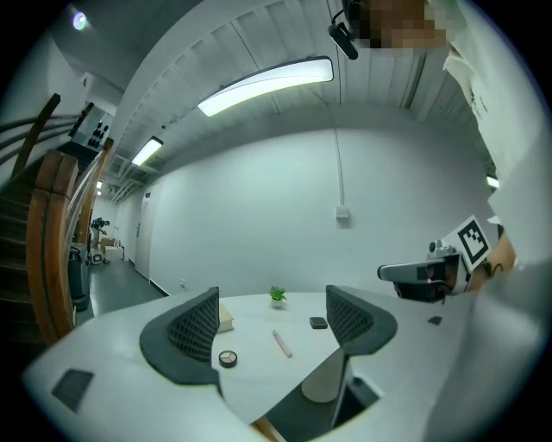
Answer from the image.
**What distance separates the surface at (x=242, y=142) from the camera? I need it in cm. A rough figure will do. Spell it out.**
one hundred forty-eight centimetres

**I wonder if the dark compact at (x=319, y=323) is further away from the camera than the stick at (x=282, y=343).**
yes

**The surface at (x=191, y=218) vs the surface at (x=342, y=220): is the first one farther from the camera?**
yes

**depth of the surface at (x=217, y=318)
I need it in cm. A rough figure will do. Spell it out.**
seven centimetres

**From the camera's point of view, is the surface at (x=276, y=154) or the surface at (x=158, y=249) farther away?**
the surface at (x=158, y=249)

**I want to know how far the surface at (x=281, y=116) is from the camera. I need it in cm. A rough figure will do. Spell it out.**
one hundred thirty-five centimetres

